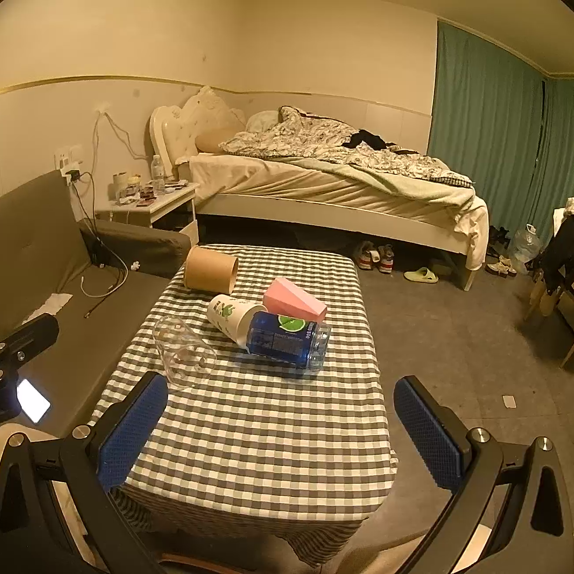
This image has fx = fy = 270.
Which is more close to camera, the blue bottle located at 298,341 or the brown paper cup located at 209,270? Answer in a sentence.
That's the blue bottle.
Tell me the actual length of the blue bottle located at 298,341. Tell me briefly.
close to 10.7 cm
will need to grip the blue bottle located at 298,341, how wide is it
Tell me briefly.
About 6.1 cm, judging by the image.
